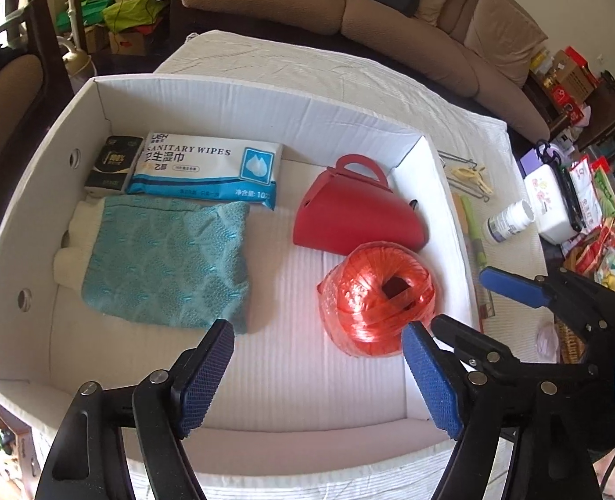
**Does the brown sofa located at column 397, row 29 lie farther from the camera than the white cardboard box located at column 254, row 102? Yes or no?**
Yes.

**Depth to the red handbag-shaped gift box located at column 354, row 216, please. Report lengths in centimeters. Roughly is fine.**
~24 centimeters.

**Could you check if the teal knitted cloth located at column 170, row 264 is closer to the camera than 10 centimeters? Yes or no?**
No.

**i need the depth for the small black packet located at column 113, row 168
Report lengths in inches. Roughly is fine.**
~9 inches.

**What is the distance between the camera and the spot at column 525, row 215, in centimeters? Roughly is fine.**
~31 centimeters.

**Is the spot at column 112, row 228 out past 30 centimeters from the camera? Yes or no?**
No.

